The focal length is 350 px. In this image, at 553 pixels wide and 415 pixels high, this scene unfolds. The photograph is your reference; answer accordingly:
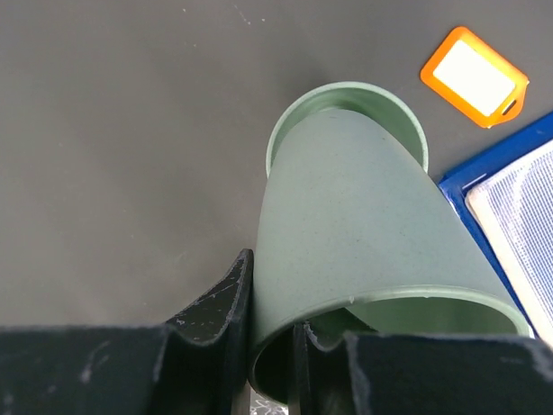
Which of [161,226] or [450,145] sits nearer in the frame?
[450,145]

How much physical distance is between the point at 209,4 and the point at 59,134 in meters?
0.188

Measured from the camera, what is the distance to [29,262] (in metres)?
0.389

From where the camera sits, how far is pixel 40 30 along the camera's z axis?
1.018 feet

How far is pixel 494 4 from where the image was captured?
0.875 feet

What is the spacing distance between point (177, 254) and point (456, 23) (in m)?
0.323

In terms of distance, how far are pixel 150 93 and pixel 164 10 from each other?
0.226ft

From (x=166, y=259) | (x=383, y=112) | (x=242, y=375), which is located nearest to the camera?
(x=242, y=375)

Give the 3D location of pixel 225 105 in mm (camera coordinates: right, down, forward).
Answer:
(-45, -90, 313)

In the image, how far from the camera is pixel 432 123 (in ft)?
0.978

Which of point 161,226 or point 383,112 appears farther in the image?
point 161,226

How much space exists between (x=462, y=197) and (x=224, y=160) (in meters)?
0.214

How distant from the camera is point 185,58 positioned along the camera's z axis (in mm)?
304

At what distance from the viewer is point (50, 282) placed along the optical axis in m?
0.394

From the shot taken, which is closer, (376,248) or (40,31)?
(376,248)

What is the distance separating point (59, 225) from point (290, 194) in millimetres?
336

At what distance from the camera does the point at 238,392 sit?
0.237 feet

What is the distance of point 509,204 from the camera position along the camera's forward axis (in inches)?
11.70

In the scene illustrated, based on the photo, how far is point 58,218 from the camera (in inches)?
14.46

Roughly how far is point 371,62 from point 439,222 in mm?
225

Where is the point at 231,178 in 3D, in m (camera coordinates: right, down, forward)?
(-0.043, -0.027, 0.333)

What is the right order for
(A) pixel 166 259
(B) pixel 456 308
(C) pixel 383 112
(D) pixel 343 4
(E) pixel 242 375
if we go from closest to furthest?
(E) pixel 242 375 < (B) pixel 456 308 < (C) pixel 383 112 < (D) pixel 343 4 < (A) pixel 166 259

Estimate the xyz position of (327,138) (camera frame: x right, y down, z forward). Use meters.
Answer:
(0.021, -0.028, 0.145)
